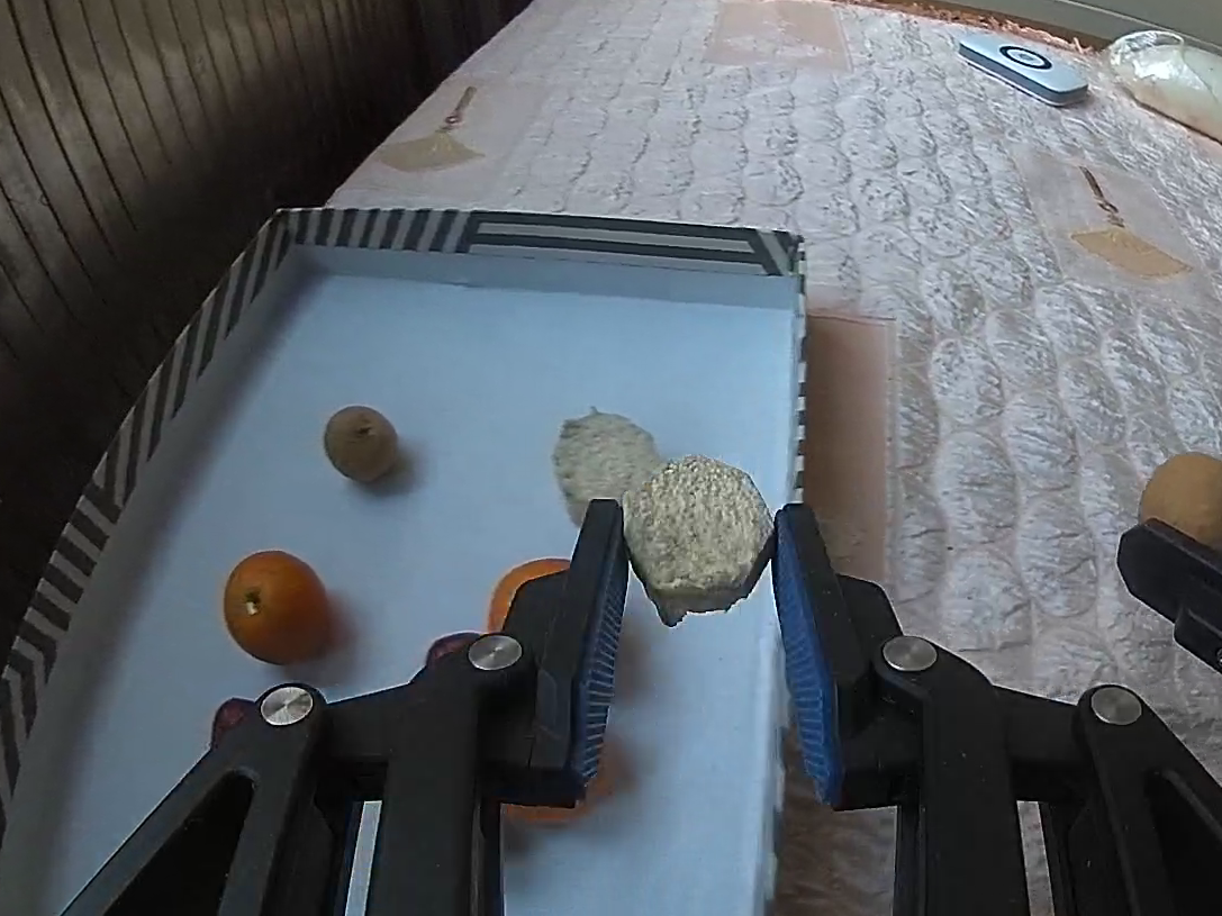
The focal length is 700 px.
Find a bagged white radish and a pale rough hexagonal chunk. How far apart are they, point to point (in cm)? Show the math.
Bagged white radish: at (1207, 91), depth ≈ 38.6 cm
Pale rough hexagonal chunk: at (695, 522), depth ≈ 11.5 cm
Difference in the image plane ≈ 44.9 cm
Depth difference = 38.6 - 11.5 = 27.1 cm
Distance = √(difference in the image plane² + depth difference²) = √(44.9² + 27.1²) = 52.4 cm
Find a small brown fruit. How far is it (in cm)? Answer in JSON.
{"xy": [358, 435], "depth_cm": 19.8}
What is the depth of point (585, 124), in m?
0.375
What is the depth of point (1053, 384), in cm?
24.8
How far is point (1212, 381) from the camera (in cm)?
24.9
